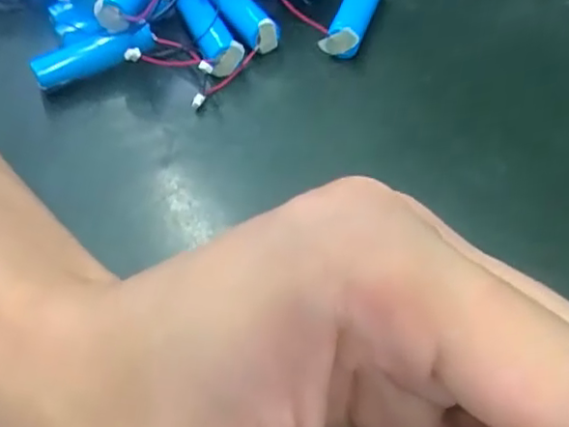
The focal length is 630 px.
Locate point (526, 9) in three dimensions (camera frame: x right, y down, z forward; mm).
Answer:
(105, -89, 274)

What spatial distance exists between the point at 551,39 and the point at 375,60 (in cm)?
7.2

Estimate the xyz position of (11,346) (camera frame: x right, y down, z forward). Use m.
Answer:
(-0.053, 0.026, 0.121)

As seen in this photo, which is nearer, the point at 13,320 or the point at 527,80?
the point at 13,320

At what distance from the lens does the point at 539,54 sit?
25.2 centimetres

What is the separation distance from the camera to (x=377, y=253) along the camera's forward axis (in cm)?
8.4

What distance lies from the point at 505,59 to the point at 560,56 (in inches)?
0.83

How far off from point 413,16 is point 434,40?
16mm

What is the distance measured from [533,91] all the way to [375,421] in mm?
168

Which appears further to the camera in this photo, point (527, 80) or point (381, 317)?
point (527, 80)

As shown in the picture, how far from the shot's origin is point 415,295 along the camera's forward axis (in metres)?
0.085

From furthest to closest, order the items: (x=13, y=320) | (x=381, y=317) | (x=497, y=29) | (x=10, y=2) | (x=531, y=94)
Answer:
(x=10, y=2) > (x=497, y=29) > (x=531, y=94) > (x=13, y=320) > (x=381, y=317)

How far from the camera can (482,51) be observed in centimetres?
26.0

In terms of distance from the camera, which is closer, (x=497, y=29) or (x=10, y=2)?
(x=497, y=29)

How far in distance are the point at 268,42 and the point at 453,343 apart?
20.2cm

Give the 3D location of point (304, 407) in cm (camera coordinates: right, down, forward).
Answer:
(0.3, 2.8, 9.1)

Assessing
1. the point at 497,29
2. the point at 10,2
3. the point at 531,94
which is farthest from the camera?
the point at 10,2

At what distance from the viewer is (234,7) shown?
0.271 metres

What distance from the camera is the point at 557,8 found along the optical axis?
276 mm

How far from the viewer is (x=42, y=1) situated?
0.294 m

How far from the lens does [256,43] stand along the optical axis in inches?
10.14

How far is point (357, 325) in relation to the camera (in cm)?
8.6
